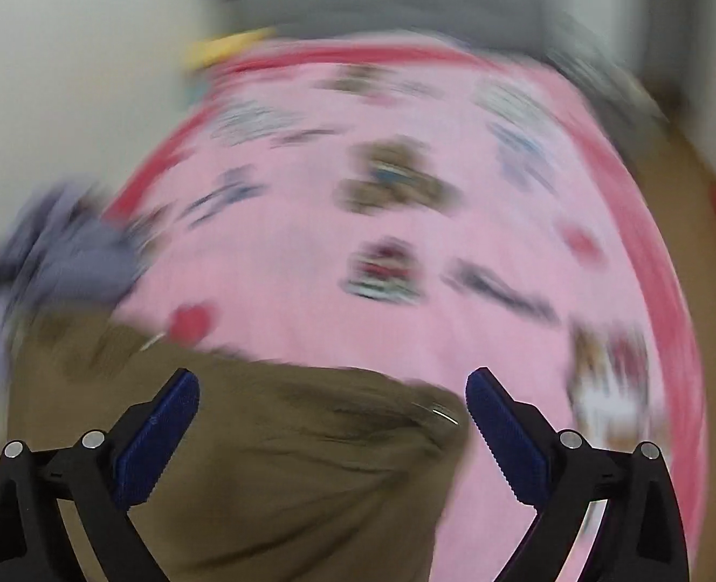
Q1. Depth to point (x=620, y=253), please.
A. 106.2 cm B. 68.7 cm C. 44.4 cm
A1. C

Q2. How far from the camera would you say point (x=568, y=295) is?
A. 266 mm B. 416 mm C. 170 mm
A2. B

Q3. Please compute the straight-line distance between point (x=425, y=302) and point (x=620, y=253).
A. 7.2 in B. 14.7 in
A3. B

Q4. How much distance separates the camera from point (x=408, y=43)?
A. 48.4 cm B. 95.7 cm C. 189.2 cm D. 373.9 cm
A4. B

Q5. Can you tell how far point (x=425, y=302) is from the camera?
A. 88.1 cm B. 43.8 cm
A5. B

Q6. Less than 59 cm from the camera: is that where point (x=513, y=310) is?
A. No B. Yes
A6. B

